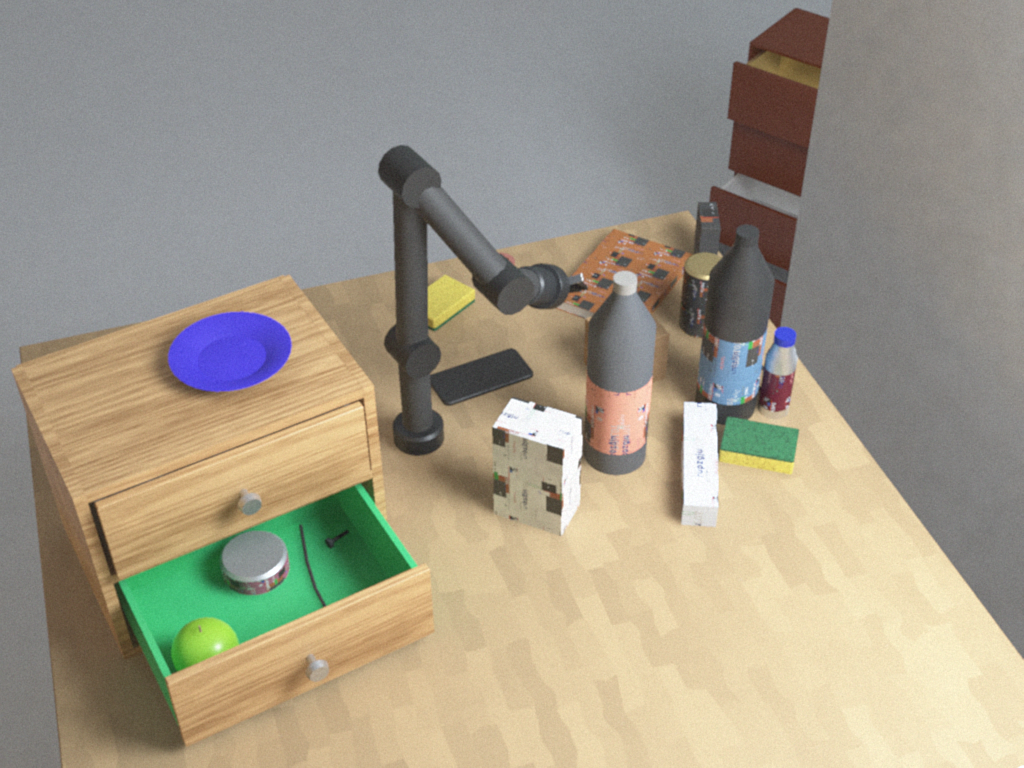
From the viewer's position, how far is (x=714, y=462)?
1868 millimetres

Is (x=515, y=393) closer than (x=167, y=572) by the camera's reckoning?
No

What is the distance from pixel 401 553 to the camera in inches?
65.26

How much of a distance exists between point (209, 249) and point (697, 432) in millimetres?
2283

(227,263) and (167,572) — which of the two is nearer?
(167,572)

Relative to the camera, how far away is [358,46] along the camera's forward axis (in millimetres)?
4723

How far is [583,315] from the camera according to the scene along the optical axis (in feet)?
7.094

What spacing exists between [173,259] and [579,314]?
1.976 metres

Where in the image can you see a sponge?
(759, 445)

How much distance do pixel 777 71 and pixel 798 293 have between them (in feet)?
2.995

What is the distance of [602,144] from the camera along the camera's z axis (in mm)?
4247

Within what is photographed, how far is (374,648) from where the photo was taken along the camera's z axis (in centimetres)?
164.5

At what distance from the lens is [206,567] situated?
1.768 meters

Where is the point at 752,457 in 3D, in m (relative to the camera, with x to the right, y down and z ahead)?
(0.333, 0.102, 1.902)

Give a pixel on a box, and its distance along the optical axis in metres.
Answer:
(699, 465), 1.864 metres

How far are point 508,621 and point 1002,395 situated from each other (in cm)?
81.7

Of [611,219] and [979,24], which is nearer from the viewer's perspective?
[979,24]

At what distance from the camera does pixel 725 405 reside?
1.955m

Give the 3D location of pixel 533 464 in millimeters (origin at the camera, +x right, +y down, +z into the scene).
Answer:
(28, 103, 1757)
